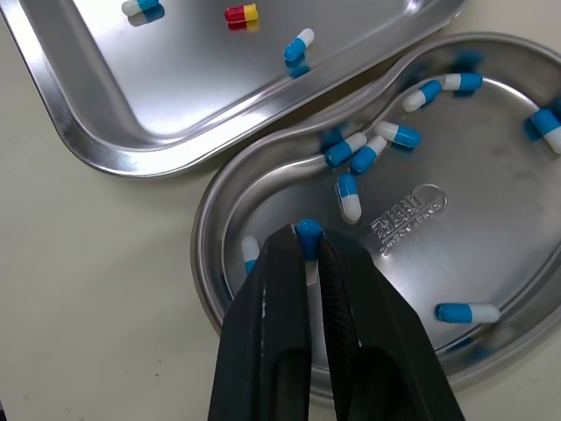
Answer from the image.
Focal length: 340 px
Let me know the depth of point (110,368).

14.2 centimetres

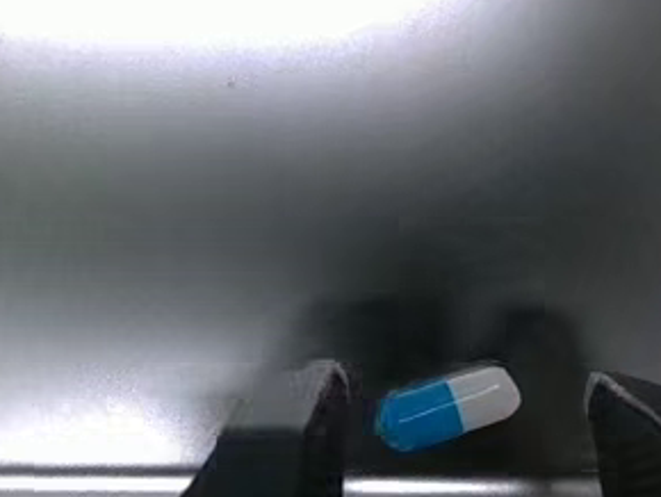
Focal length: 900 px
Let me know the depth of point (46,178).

12.6 centimetres

